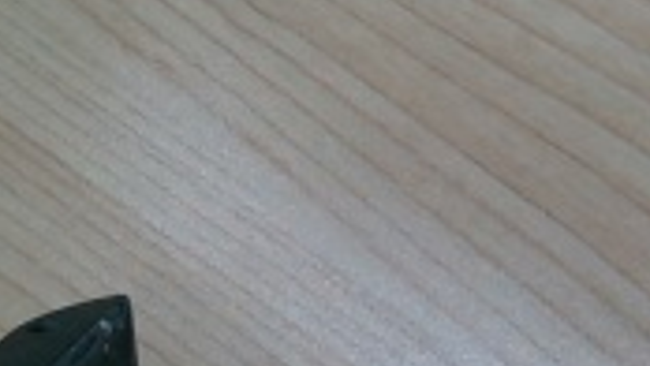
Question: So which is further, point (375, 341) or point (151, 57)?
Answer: Point (151, 57)

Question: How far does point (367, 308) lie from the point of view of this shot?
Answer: 4.3 inches

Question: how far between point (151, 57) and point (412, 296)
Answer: 2.4 inches

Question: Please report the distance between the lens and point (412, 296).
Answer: 4.3 inches

